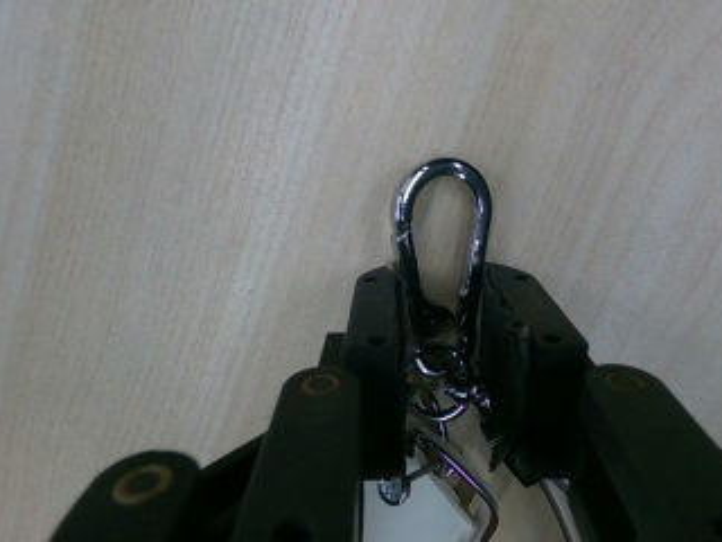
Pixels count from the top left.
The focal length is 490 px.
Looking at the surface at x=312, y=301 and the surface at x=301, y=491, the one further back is the surface at x=312, y=301.
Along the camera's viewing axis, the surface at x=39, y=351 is 12.1cm out.
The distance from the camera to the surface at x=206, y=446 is 12.2cm.
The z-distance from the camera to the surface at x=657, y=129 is 9.6cm.
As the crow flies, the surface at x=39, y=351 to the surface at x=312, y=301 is 6.6cm.
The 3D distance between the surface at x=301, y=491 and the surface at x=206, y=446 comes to 8.0cm.
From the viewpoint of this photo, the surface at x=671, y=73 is 9.4cm away.
